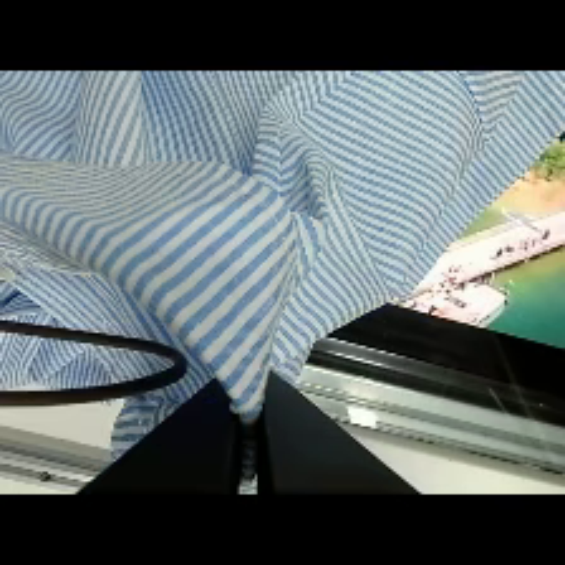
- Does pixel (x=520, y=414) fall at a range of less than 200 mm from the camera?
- No
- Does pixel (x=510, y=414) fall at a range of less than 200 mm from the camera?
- No
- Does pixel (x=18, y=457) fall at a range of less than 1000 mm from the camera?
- Yes
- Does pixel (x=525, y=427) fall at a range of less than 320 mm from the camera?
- No
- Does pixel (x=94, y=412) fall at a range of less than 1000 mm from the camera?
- Yes
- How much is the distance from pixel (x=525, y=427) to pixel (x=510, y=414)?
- Approximately 16 mm.
